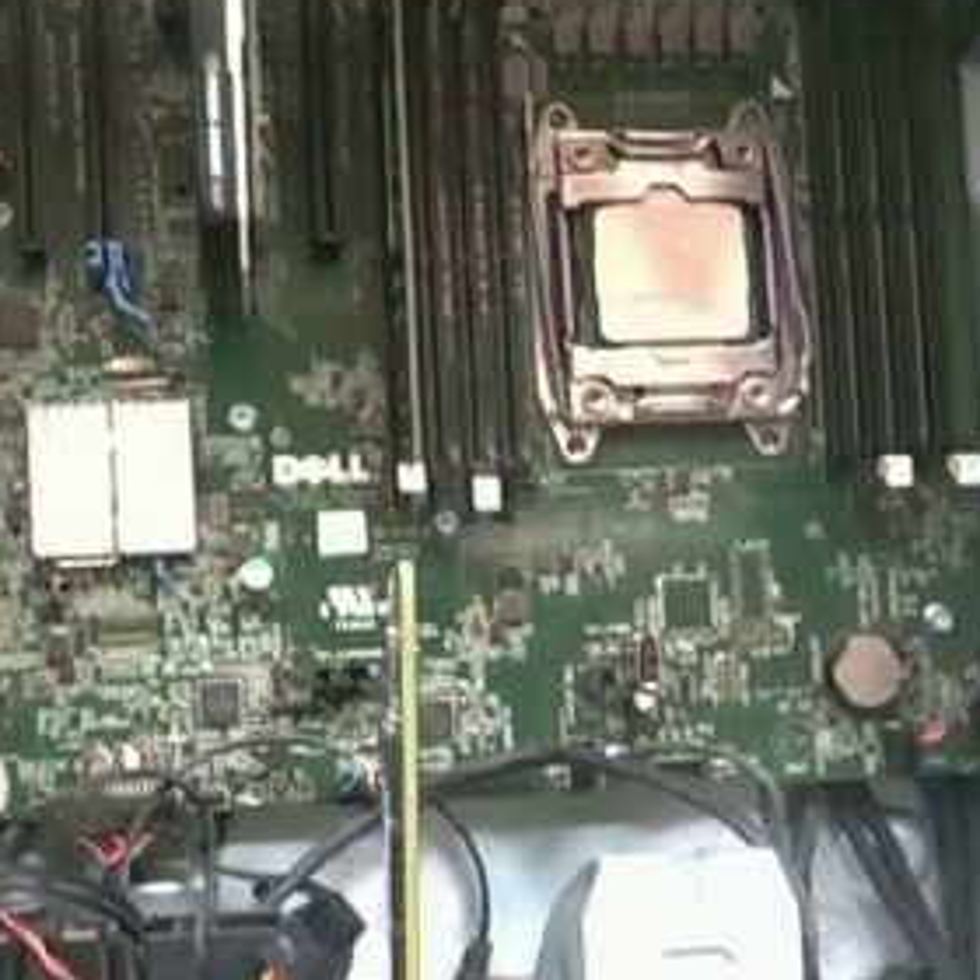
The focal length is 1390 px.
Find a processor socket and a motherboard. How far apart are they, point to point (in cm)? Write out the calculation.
Processor socket: pixel (670, 323), depth ≈ 38.7 cm
Motherboard: pixel (446, 183), depth ≈ 38.9 cm
Gap in the image plane ≈ 7.4 cm
Depth gap = 38.9 − 38.7 = 0.2 cm
Straight-line distance = √(gap in the image plane² + depth gap²) = √(7.4² + 0.2²) = 7.4 cm
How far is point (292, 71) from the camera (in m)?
0.390
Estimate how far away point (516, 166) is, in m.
0.393
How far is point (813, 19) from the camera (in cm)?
39.8
